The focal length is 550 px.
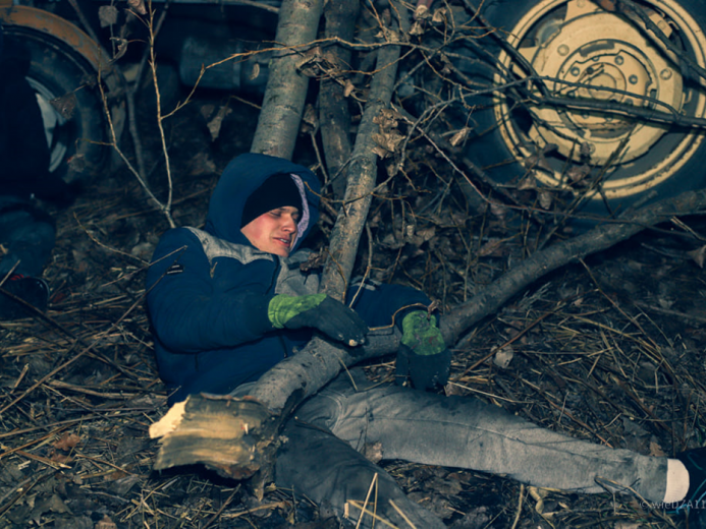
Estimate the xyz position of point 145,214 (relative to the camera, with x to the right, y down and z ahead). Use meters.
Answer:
(-1.91, -0.46, 4.97)

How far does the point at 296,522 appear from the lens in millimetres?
2456

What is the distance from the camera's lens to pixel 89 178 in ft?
17.2

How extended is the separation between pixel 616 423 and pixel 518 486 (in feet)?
2.83

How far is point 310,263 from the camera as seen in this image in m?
3.14

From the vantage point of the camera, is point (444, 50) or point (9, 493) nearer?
point (9, 493)

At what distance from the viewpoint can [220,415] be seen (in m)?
2.10

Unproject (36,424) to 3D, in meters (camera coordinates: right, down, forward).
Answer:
(-1.77, 0.90, 3.00)

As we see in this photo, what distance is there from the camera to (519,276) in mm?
3550

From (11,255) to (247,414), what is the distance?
3.20 metres

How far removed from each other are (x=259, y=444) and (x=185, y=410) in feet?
1.11

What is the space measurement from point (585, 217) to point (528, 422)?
1609 mm

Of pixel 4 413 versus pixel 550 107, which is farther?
pixel 550 107

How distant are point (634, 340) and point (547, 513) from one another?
4.99 feet

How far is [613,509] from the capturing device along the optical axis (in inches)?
102

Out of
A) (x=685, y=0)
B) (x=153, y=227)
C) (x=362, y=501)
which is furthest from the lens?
(x=153, y=227)

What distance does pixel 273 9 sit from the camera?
3.80 m

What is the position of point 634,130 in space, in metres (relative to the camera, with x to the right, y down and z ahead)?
(2.13, -1.02, 4.20)

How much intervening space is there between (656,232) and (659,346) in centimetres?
107

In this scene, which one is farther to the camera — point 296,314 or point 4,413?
point 4,413

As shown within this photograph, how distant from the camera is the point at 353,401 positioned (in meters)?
3.01

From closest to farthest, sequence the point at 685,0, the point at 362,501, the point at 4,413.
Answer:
the point at 362,501 < the point at 4,413 < the point at 685,0

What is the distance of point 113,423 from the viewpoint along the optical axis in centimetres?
309
